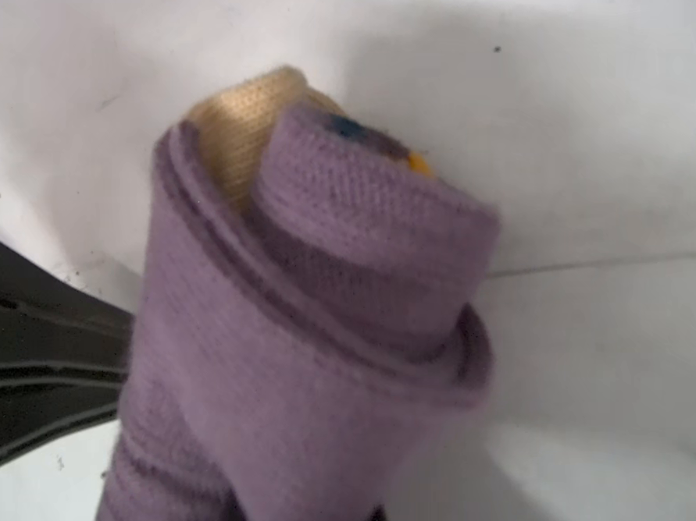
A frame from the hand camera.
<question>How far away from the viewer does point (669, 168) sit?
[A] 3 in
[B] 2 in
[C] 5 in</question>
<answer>[A]</answer>
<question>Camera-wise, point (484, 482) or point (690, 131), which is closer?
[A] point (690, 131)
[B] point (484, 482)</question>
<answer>[A]</answer>
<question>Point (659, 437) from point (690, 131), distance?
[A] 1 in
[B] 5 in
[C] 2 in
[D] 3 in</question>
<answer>[C]</answer>
